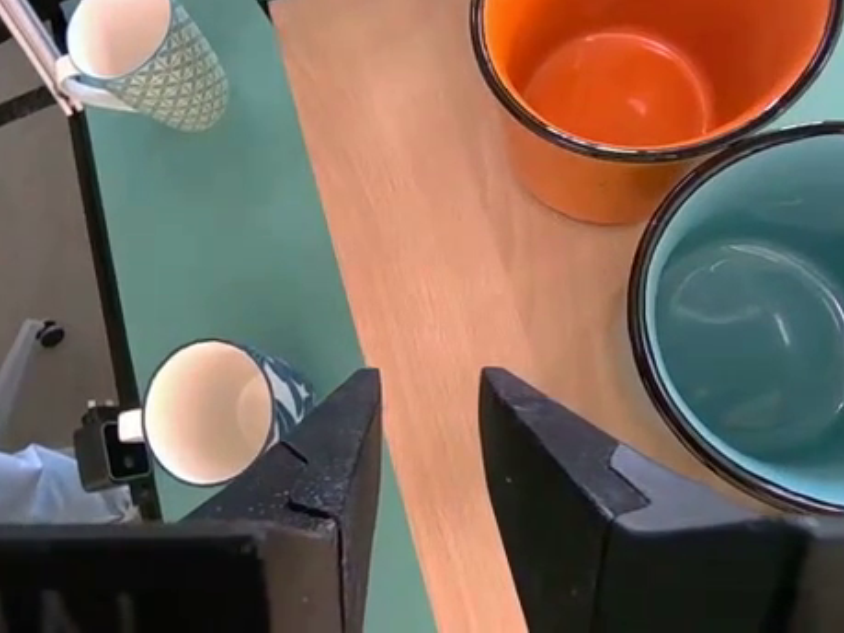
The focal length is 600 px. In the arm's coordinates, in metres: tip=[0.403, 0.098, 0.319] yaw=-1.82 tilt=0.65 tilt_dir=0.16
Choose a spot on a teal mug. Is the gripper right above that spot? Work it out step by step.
Teal mug: at (806, 321)
Where the gripper would land: (520, 425)
Offset right in the picture ≈ 0.116 m
Offset up in the picture ≈ 0.040 m
Picture right, in the arm's axes = (cos(yaw), sin(yaw)) = (cos(-1.82), sin(-1.82)) = (-0.247, -0.969)
Picture up, in the arm's axes = (-sin(yaw), cos(yaw)) = (0.969, -0.247)
Move = offset right × picture right + offset up × picture up = 0.116 × (-0.247, -0.969) + 0.040 × (0.969, -0.247) = (0.010, -0.122) m
Target = tip + move = (0.403, 0.098) + (0.010, -0.122) = (0.413, -0.024) m
Length of the move = √(0.010² + (-0.122)²) = 0.122 m
Lined up (within 0.02 m)? 0.122 ≥ 0.02, so no
